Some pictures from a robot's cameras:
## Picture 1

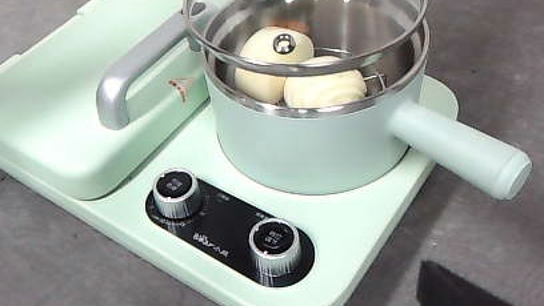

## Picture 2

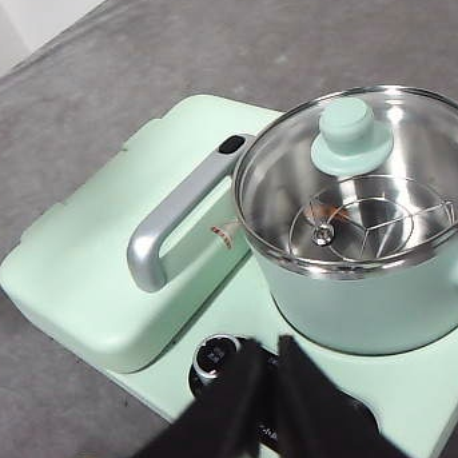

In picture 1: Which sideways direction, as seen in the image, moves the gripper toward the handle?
right

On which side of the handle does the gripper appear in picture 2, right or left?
right

